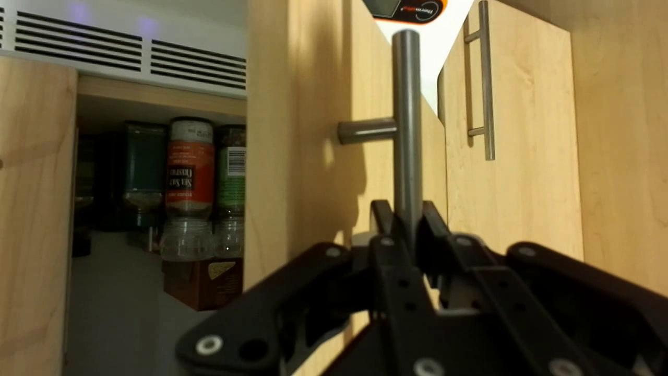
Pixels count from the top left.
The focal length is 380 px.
### How far into the scene is the handle located at (406, 104), counting from the camera? A rough figure will do. Tell me briefly.
Estimated at 16 centimetres.

### camera distance: pixel (557, 244) less than pixel (378, 238)?
Nope

### How far is pixel (557, 244) located from pixel (50, 58)? A rough figure will do. Tell me briefly.
Approximately 65 centimetres.

### Do you think pixel (409, 40) or pixel (469, 356) is closer to the camera? Tell me briefly.
Pixel (469, 356) is closer to the camera.

### Okay, pixel (562, 150) versus pixel (50, 58): which one's closer to the camera? Tell me briefly.
Pixel (50, 58), by the look of it.

### Pixel (119, 349): less than 30 centimetres from camera?
Nope

